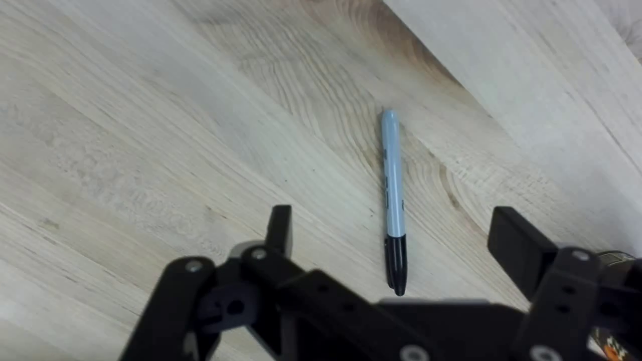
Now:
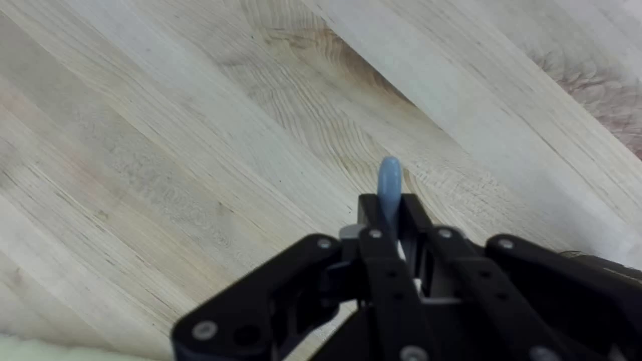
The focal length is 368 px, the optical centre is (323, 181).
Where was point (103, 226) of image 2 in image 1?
[54, 238]
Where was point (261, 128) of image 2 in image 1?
[259, 114]
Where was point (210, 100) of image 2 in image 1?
[186, 74]
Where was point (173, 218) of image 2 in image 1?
[148, 227]
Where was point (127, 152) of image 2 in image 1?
[73, 144]
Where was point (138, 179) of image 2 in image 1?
[93, 180]
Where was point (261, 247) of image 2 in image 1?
hidden
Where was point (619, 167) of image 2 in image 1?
out of view
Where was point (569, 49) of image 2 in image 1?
out of view
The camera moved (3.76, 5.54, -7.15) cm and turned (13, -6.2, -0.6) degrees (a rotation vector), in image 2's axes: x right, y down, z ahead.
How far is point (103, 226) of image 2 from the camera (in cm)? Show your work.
Match in image 1: (54, 238)
Lens distortion: small
Without the rotation = (54, 238) rotated by (-13, 6.2, 0.6) degrees = (96, 318)
Disparity in y = 318 − 226 = 92 px
Pixels from centre = 318 − 181 = 137 px
Depth = (focal length × move down − pixels from centre × move ahead) / disparity = (368 × 5.54 − 137 × (-7.15)) / 92 = (2038.72 − (-979.55)) / 92 = 3018.27 / 92 = 32.8 cm
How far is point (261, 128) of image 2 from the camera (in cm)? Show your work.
Match in image 1: (259, 114)
Lens distortion: small
Without the rotation = (259, 114) rotated by (-13, 6.2, 0.6) degrees = (300, 198)
Disparity in y = 198 − 128 = 70 px
Pixels from centre = 198 − 181 = 17 px
Depth = (focal length × move down − pixels from centre × move ahead) / disparity = (368 × 5.54 − 17 × (-7.15)) / 70 = (2038.72 − (-121.55)) / 70 = 2160.27 / 70 = 30.9 cm
